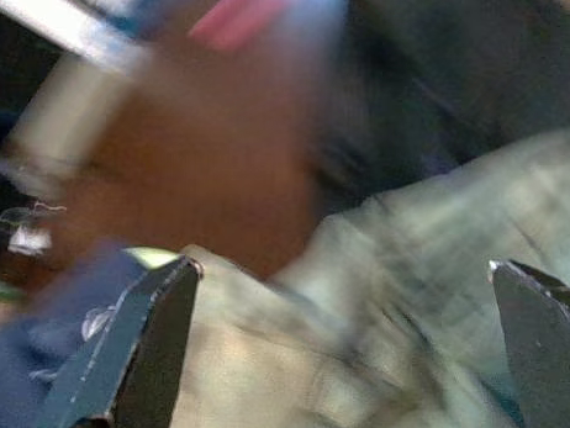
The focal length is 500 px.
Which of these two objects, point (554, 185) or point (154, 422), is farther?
point (554, 185)

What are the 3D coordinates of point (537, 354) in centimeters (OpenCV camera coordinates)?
(4.6, 2.6, 8.9)

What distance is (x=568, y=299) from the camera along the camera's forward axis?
0.085 meters

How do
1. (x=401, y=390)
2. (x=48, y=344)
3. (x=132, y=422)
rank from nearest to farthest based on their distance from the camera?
(x=132, y=422), (x=401, y=390), (x=48, y=344)

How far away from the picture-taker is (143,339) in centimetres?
7.9

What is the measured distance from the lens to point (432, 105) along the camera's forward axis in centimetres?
23.2

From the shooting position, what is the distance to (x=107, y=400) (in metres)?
0.069

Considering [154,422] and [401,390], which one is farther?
[401,390]

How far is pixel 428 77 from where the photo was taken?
23.4cm

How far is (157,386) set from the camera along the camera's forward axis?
0.277 feet

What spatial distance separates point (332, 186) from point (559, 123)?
10.6cm

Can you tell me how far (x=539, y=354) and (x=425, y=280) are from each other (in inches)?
5.13

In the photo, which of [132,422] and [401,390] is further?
[401,390]

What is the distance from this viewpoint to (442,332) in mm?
202

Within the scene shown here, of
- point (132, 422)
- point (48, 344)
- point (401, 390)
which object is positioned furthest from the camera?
point (48, 344)

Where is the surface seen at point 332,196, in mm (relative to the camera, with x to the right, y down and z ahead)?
(24, -9, 254)

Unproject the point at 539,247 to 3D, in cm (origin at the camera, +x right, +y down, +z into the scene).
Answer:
(10.0, 1.3, 19.3)

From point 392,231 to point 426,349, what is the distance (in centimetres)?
5.8

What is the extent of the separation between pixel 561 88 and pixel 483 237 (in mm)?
68

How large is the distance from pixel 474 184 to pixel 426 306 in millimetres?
57

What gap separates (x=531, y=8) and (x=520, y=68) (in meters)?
0.027

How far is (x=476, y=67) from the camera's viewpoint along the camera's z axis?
0.720 feet

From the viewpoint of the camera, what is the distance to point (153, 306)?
0.282 ft
